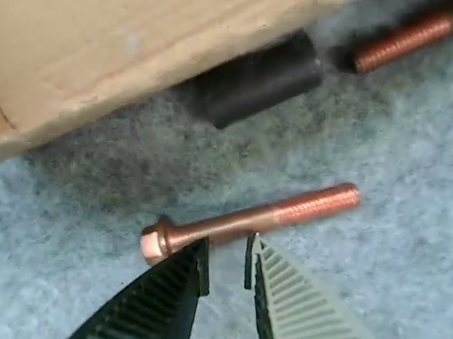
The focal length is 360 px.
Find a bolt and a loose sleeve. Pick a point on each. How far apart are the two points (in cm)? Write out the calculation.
Bolt: at (252, 220), depth ~ 12.8 cm
Loose sleeve: at (263, 77), depth ~ 10.2 cm
Offset across the image ~ 4.2 cm
Depth offset = 12.8 - 10.2 = 2.6 cm
Distance = sqrt(offset across the image**2 + depth offset**2) = sqrt(4.2**2 + 2.6**2) = 4.9 cm
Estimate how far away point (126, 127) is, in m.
0.123
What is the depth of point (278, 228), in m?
0.133
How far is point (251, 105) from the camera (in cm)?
10.6
